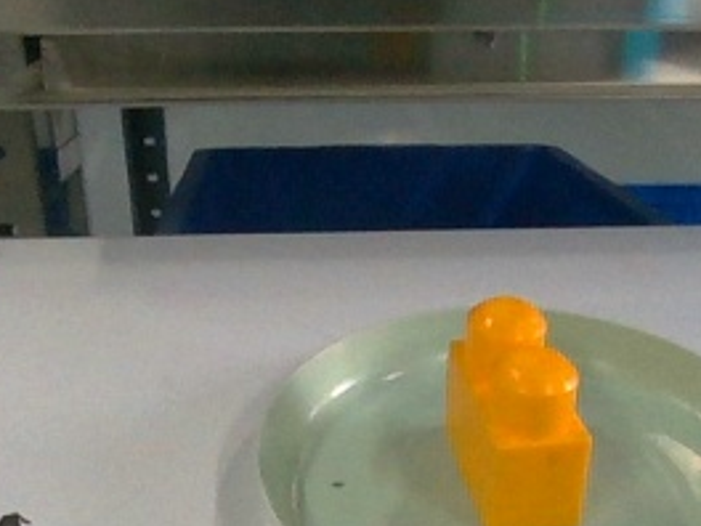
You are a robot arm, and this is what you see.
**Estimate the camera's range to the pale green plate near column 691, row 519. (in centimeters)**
34.0 centimeters.

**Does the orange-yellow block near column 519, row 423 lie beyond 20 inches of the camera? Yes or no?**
No.

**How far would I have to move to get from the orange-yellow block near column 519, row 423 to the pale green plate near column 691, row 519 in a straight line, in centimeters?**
7.1 centimeters.

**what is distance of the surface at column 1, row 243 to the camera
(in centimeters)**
54.5 centimeters.

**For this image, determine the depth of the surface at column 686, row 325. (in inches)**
18.3 inches.

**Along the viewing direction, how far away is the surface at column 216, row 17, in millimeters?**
473 millimeters.

